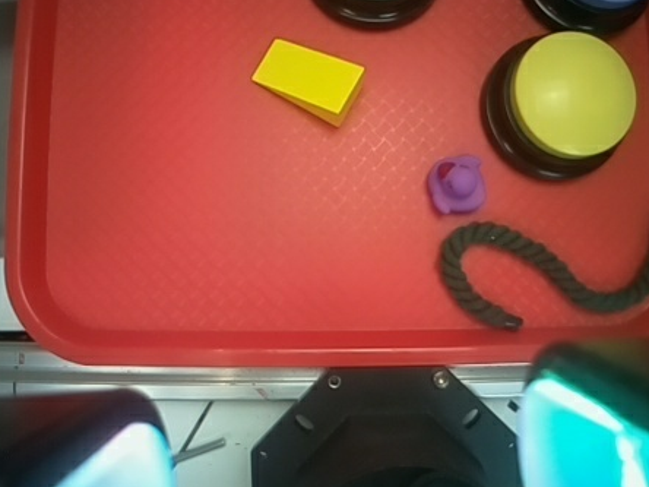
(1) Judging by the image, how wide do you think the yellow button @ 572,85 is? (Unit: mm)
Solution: 66
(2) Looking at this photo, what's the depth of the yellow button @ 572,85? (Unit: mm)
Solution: 248
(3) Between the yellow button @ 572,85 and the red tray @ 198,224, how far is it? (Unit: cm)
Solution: 22.1
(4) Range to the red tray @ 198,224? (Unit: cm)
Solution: 28.4
